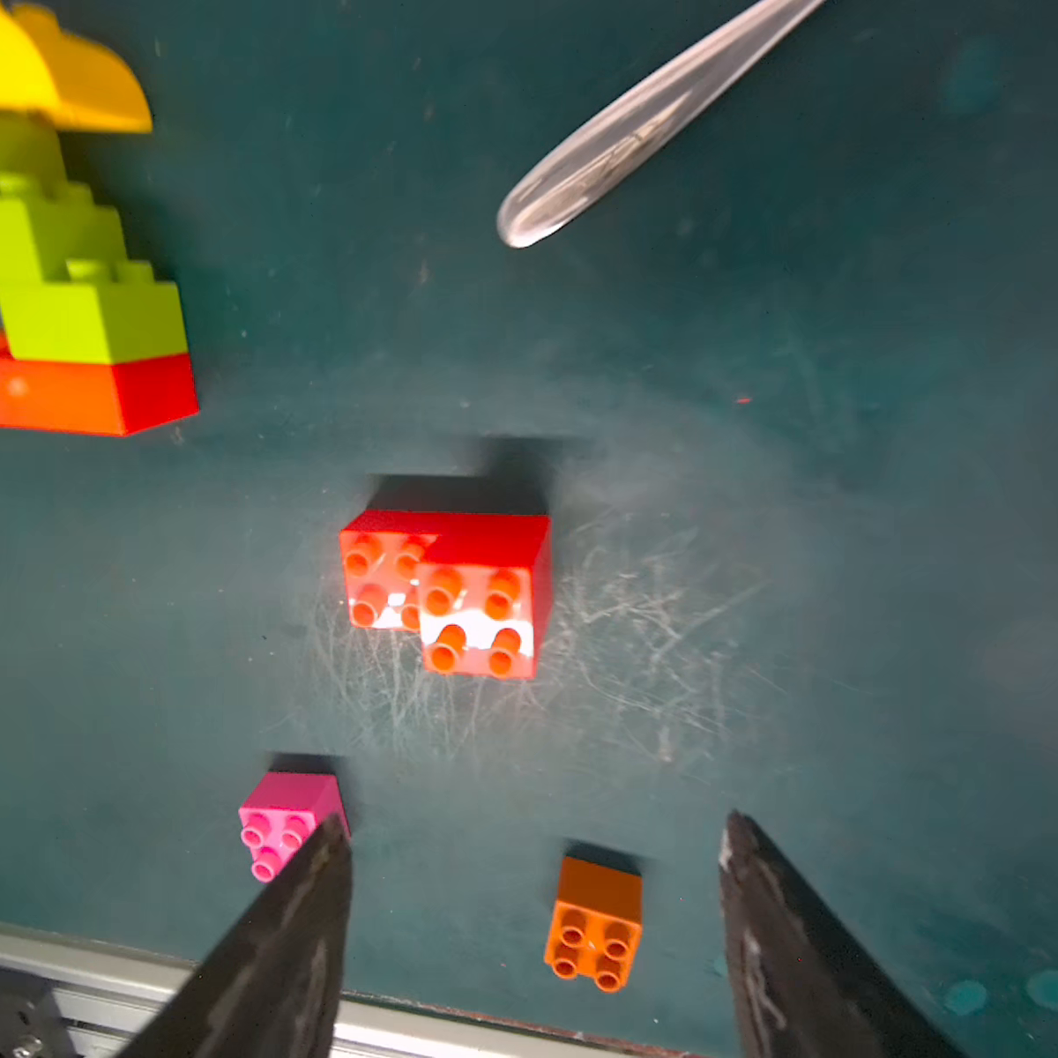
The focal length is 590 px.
Q: Tell me how far it is between the orange brick at <597, 909> and the pink brick at <291, 802>. No need to be exact. Tell me briefly.
A: Around 0.12 m.
Q: I'm wondering whether the orange brick at <597, 909> is less wide than 0.02 m.
A: Nope
Q: How far is the pink brick at <291, 802> from where the picture was taken? No need to be exact. Answer in a sentence.
A: I'd estimate 0.23 m.
